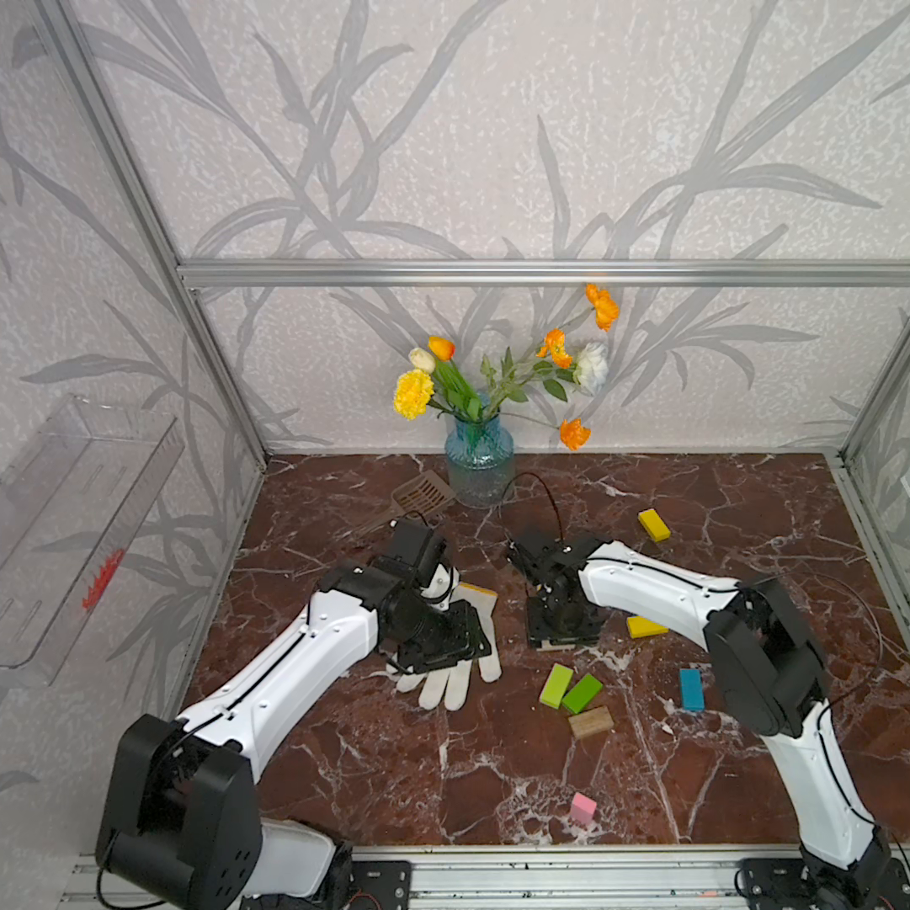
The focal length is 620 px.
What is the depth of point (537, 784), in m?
0.838
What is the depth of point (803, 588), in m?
1.035
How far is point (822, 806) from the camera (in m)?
0.615
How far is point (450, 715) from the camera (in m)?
0.903
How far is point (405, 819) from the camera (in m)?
0.812
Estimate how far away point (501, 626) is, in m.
0.990
